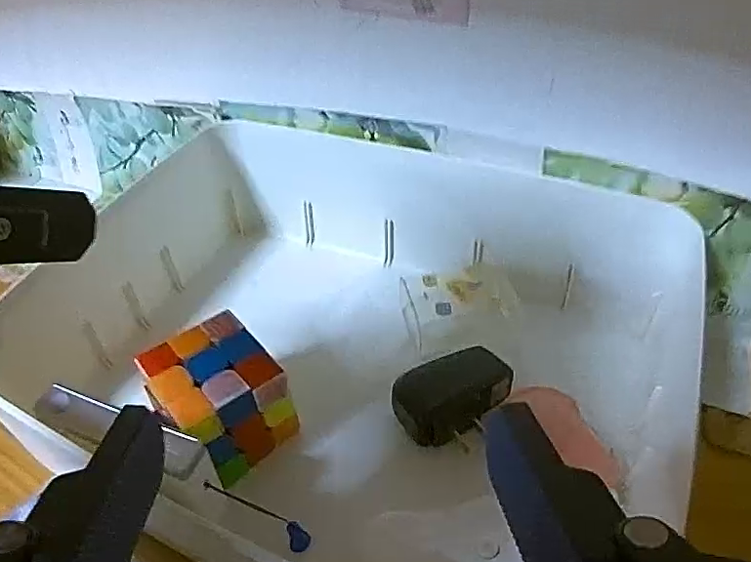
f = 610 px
Let's figure out how wide the colourful puzzle cube @ [212, 380] is. (in mm) Just the number.
=> 74
Along the viewing direction, how far away is the colourful puzzle cube @ [212, 380]? (in mm) Just the number.
=> 266
